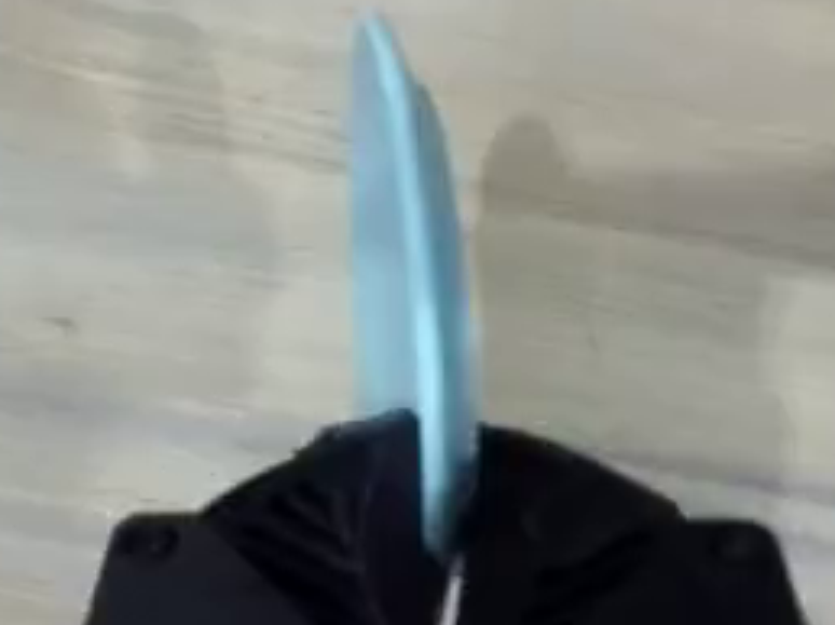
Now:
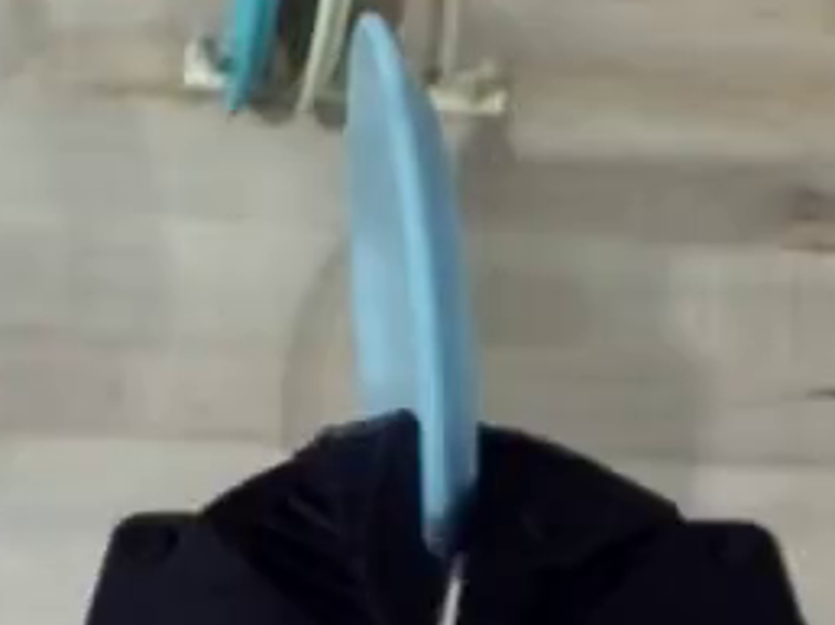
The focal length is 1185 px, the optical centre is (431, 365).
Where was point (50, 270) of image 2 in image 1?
out of view
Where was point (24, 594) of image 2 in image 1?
[134, 309]
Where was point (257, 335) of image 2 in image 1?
[419, 64]
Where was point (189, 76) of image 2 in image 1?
out of view
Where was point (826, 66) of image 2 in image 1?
out of view
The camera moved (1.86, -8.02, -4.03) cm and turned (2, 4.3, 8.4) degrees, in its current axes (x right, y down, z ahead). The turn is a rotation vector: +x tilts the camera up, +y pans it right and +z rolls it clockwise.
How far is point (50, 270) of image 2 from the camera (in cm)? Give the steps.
Same point in image 1: out of view, so can't triangulate
Estimated depth ≈ 47.6 cm
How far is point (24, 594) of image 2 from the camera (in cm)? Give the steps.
Same point in image 1: (134, 309)
Lens distortion: small
With the camera's turn undone = (134, 309) rotated by (-2, -4.3, -8.4) degrees = (36, 401)
Disparity in y = 401 − 594 = -193 px
Pixels from centre = 401 − 365 = 36 px
Depth = (focal length × move down − pixels from centre × move ahead) / disparity = (1185 × (-8.02) − 36 × (-4.03)) / (-193) = (-9503.7 − (-145.08)) / (-193) = -9358.62 / (-193) = 48.5 cm
